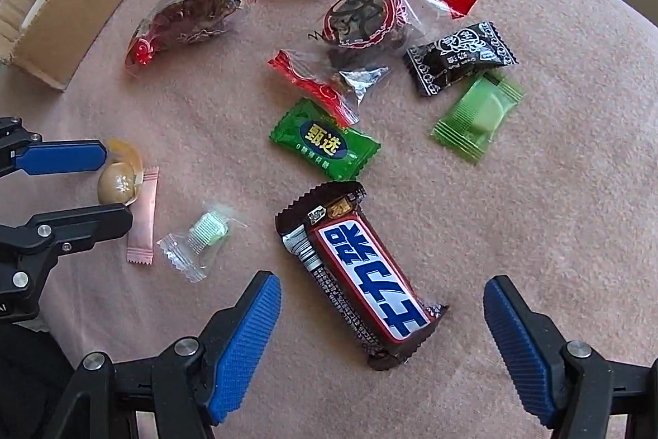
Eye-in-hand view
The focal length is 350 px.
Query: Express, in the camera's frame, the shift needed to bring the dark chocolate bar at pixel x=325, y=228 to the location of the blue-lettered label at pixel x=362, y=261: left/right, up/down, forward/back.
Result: Right: 0.014 meters, down: 0.012 meters, back: 0.004 meters
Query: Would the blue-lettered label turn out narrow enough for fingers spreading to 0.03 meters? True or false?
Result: True
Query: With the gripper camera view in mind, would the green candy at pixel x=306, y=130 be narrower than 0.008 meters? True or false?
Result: False
